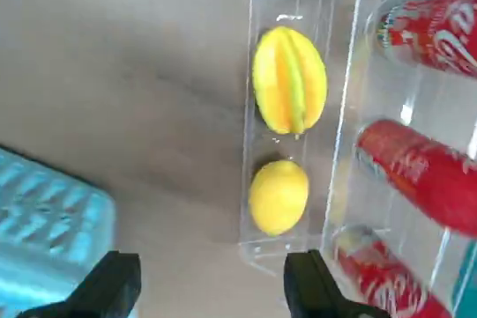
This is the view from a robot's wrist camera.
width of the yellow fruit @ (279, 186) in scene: 6.2 centimeters.
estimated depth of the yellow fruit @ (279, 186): 35.4 centimeters.
